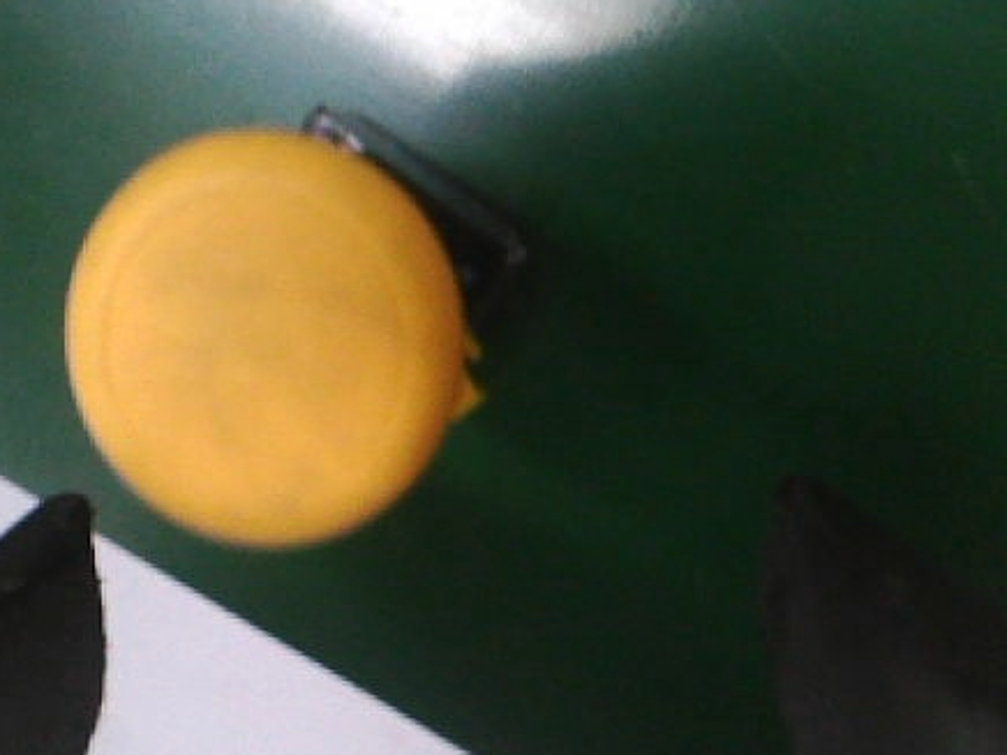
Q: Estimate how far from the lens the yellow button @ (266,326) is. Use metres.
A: approximately 0.104 metres
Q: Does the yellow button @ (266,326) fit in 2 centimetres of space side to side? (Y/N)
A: N
